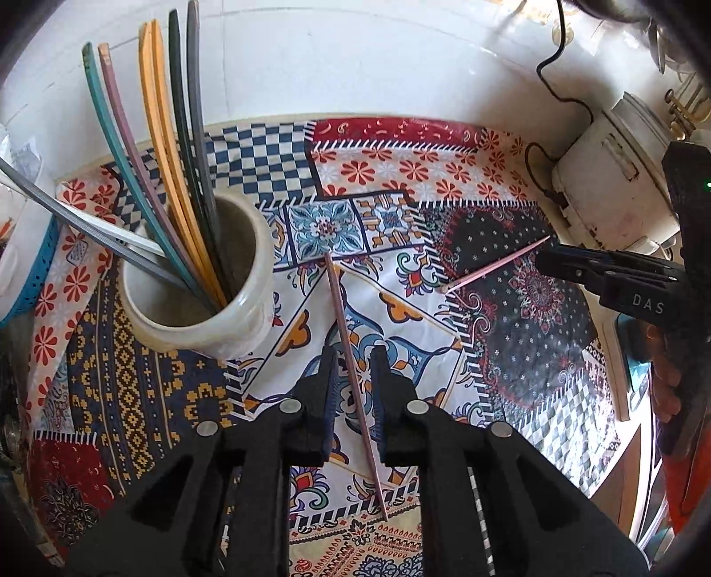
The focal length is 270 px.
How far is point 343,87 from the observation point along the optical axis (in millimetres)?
237

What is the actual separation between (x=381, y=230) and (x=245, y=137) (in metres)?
0.180

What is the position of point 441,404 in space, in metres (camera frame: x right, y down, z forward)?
(0.073, 0.101, 0.210)

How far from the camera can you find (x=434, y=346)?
0.230 m

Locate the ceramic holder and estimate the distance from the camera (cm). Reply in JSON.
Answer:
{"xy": [174, 309], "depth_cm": 14.8}

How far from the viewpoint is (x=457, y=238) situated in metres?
0.286

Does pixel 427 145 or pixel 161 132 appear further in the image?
pixel 427 145

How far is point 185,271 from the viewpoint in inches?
5.49

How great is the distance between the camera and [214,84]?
185 millimetres

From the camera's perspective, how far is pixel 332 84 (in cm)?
23.0

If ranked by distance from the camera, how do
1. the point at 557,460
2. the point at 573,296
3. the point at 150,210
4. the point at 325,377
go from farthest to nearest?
the point at 573,296, the point at 557,460, the point at 150,210, the point at 325,377

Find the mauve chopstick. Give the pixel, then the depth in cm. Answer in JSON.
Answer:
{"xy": [351, 369], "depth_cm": 20.5}

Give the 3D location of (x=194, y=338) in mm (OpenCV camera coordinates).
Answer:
(-74, 24, 107)

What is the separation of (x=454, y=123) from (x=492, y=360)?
30.1 cm

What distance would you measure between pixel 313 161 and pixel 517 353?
30.5 cm

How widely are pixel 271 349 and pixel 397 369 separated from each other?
0.102 m

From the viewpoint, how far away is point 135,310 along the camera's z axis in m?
0.102

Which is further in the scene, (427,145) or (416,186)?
(427,145)

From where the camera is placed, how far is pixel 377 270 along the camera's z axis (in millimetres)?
245
